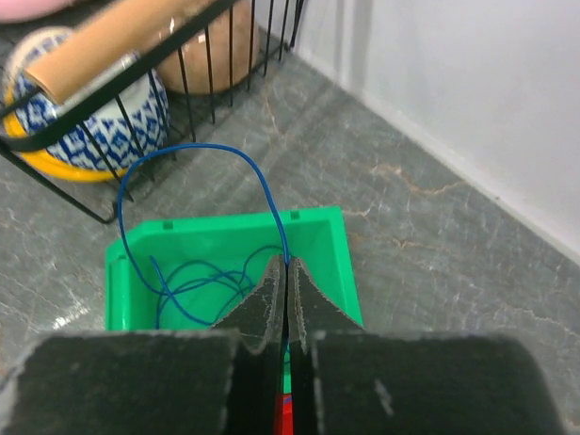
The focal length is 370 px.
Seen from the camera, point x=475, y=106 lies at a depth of 34.7 cm.
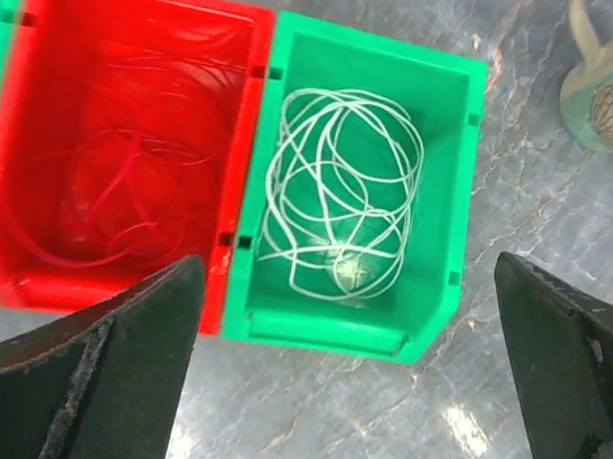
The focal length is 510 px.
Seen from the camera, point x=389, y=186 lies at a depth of 34.4 cm.
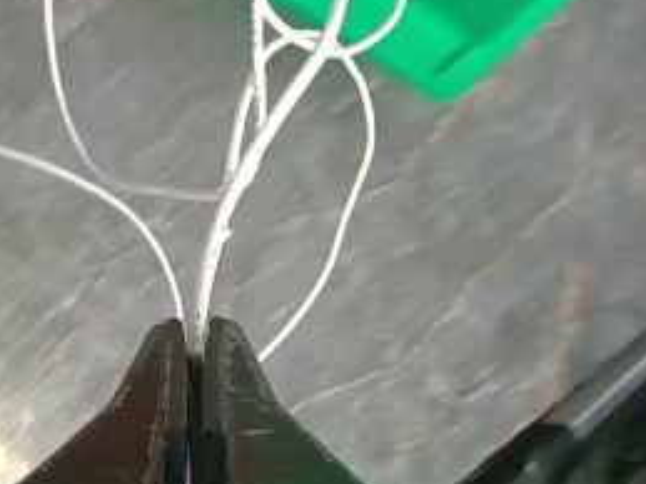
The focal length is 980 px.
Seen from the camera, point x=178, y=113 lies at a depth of 35.3 cm.
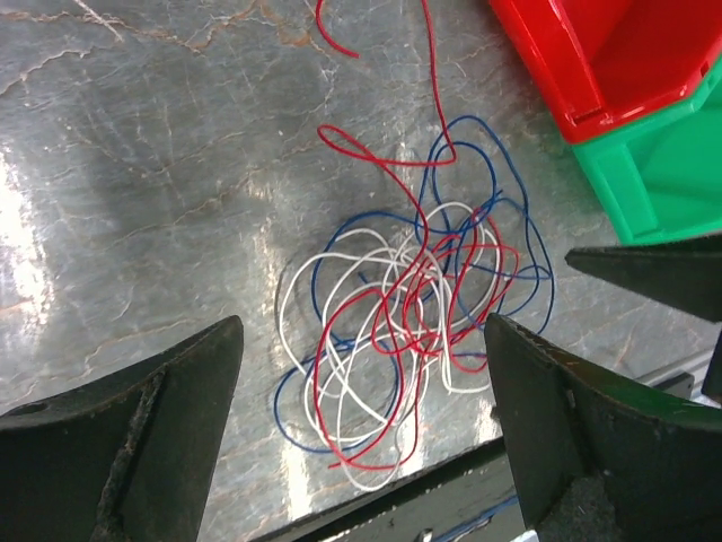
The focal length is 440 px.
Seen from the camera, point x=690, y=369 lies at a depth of 53.1 cm.
